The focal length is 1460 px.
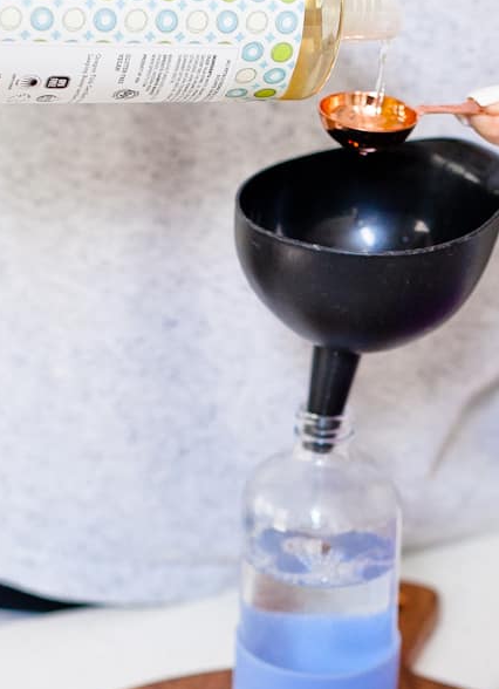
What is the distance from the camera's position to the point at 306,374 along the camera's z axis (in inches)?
42.4

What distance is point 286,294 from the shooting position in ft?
2.57

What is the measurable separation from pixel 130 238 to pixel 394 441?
260mm

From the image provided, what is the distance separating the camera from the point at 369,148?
0.80 meters

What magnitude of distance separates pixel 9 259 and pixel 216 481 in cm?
22

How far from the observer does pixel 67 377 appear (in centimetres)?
107

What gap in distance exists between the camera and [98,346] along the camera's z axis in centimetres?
106

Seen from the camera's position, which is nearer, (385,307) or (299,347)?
(385,307)

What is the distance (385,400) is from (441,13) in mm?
286

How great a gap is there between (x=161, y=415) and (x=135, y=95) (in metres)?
0.39

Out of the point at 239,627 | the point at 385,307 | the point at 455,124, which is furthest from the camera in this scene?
the point at 455,124

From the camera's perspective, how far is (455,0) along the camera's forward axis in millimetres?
1035

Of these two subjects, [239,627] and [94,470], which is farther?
[94,470]

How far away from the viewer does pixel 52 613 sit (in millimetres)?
1121

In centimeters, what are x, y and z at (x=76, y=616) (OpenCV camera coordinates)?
(-13, 20, 107)

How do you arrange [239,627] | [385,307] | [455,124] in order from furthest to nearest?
[455,124] > [239,627] > [385,307]

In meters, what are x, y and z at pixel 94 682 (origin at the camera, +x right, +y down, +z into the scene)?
(-0.10, 0.23, 0.98)

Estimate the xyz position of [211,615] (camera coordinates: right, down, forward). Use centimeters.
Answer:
(-3, 20, 107)

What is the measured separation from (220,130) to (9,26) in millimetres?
353

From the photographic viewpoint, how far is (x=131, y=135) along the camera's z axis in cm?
102

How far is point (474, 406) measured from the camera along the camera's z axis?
118 centimetres

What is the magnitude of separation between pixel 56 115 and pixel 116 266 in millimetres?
111
